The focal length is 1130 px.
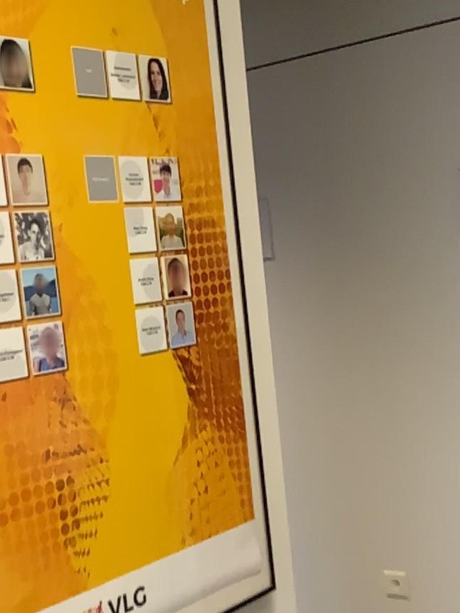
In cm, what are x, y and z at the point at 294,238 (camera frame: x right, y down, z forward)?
(22, -23, 394)

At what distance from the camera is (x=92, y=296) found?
1.80m

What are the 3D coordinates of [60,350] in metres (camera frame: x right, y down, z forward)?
(-0.26, 0.07, 1.73)

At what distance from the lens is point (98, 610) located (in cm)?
177

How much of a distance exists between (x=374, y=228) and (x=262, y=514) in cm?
176

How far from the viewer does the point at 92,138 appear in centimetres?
183

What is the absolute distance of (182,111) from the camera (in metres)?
2.04

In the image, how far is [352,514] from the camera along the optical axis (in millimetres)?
3898

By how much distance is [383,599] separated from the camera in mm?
3873

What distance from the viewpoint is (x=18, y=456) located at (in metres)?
1.64

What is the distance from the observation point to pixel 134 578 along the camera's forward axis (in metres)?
1.84

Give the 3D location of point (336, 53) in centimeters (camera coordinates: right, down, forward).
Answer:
(35, -83, 378)

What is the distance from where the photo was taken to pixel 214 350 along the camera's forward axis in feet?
6.72
